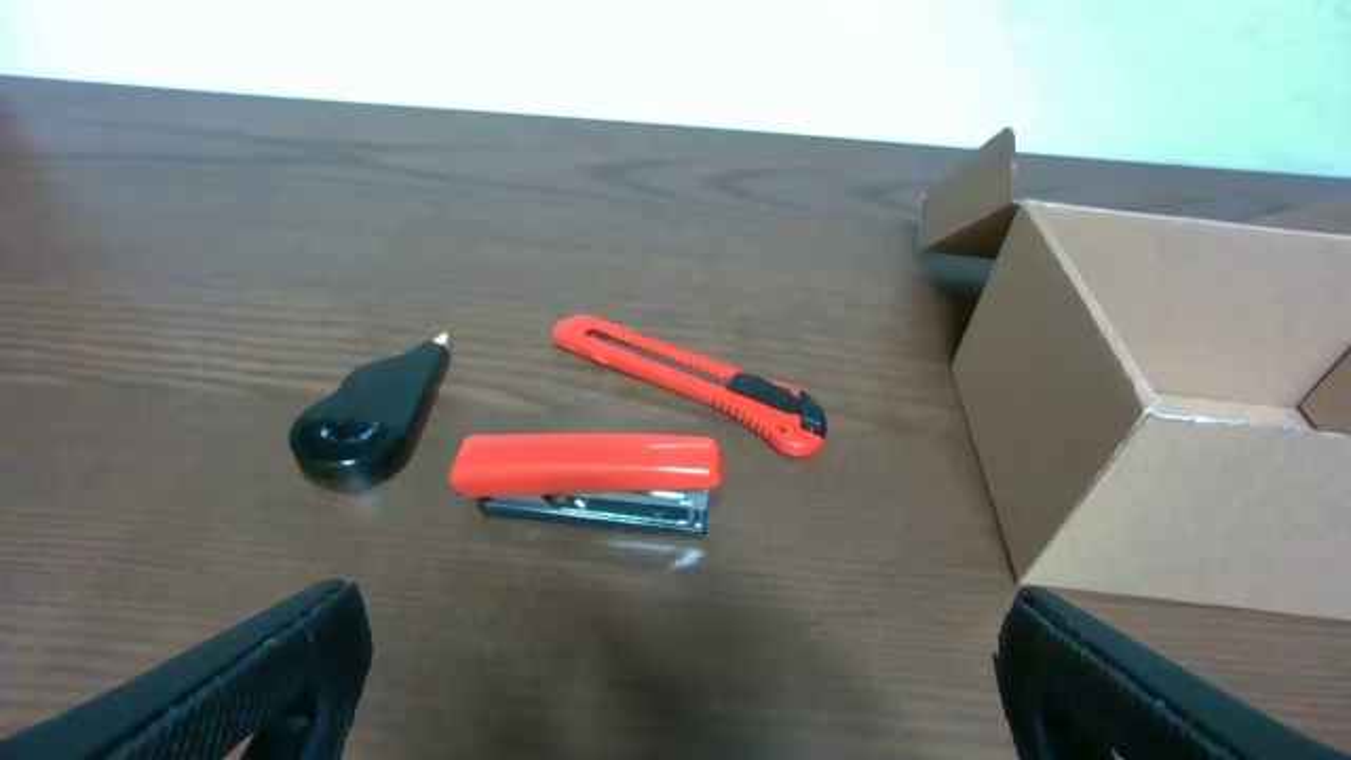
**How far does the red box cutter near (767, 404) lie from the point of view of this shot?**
around 0.320 m

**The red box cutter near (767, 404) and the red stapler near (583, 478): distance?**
around 0.102 m

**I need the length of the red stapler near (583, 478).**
around 0.100 m

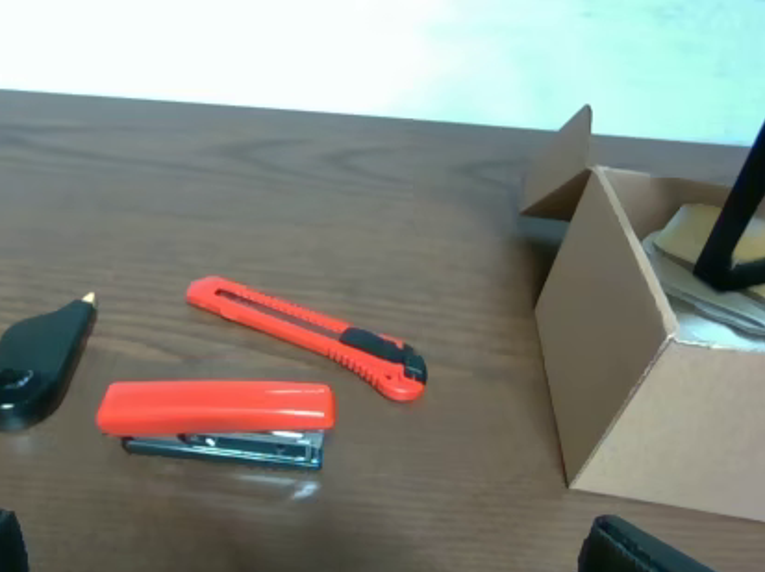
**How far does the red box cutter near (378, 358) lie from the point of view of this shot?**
around 0.320 m

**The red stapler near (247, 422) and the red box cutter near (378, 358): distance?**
around 0.094 m

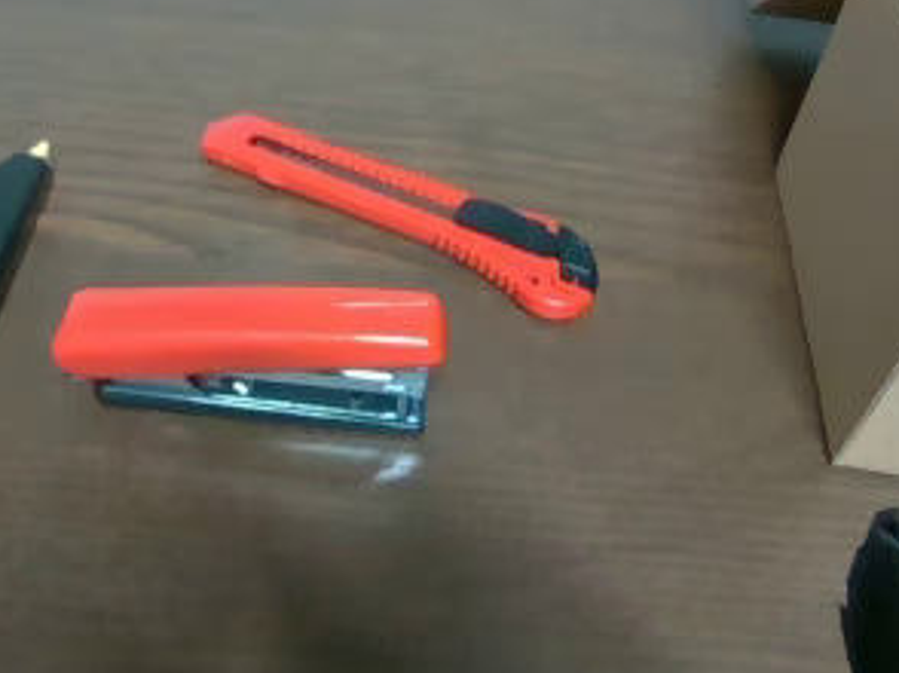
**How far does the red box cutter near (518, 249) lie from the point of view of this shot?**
around 0.319 m

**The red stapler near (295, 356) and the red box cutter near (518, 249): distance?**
around 0.095 m

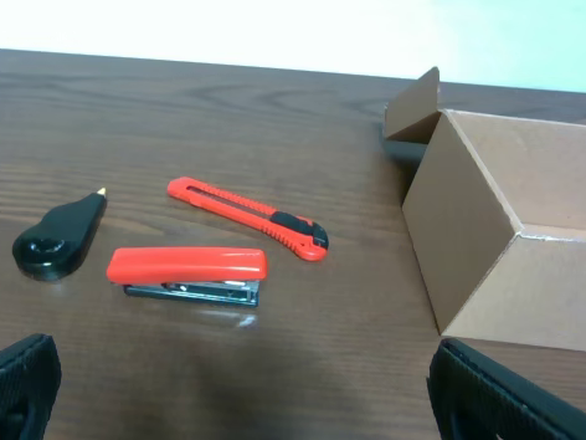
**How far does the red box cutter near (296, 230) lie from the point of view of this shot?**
around 0.319 m

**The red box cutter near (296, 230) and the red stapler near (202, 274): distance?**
around 0.096 m

